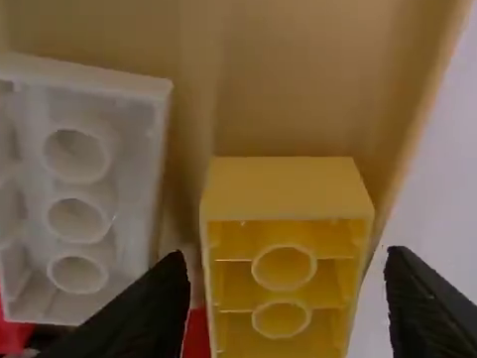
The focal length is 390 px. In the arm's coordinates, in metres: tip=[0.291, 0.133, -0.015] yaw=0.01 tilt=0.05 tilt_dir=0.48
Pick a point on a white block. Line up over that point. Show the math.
White block: pixel (77, 185)
Going straight down, the gripper lands at: (289, 270)
Error right in the image ≈ -0.044 m
Error up in the image ≈ 0.027 m
Image right, in the arm's axes = (cos(yaw), sin(yaw)) = (cos(0.01), sin(0.01)) = (1.000, 0.010)
Image up, in the arm's axes = (-sin(yaw), cos(yaw)) = (-0.010, 1.000)
Move = error right × image right + error up × image up = -0.044 × (1.000, 0.010) + 0.027 × (-0.010, 1.000) = (-0.044, 0.027) m
Goal = tip + move = (0.291, 0.133) + (-0.044, 0.027) = (0.247, 0.160) m
Distance to move = √((-0.044)² + 0.027²) = 0.052 m
Lined up before the move (within 0.02 m)? 0.052 ≥ 0.02, so no
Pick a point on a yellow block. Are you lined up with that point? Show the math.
Yellow block: pixel (288, 187)
Going straight down, the gripper lands at: (289, 270)
Error right in the image ≈ -0.001 m
Error up in the image ≈ 0.029 m
Image right, in the arm's axes = (cos(yaw), sin(yaw)) = (cos(0.01), sin(0.01)) = (1.000, 0.010)
Image up, in the arm's axes = (-sin(yaw), cos(yaw)) = (-0.010, 1.000)
Move = error right × image right + error up × image up = -0.001 × (1.000, 0.010) + 0.029 × (-0.010, 1.000) = (-0.001, 0.029) m
Goal = tip + move = (0.291, 0.133) + (-0.001, 0.029) = (0.290, 0.162) m
Distance to move = √((-0.001)² + 0.029²) = 0.029 m
Lined up (within 0.02 m)? 0.029 ≥ 0.02, so no
